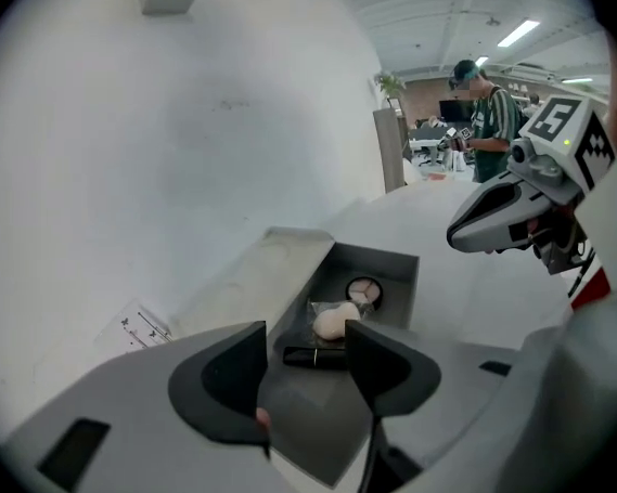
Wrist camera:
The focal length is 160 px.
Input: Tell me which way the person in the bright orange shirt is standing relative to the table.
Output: The shirt is dark green, not orange; they're behind the table.
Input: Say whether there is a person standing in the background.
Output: Yes, there is.
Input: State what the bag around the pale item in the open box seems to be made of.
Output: It seems to be made of clear plastic.
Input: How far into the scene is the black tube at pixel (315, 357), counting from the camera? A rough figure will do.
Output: 16 centimetres
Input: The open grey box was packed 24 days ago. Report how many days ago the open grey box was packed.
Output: The open grey box was packed 24 days ago.
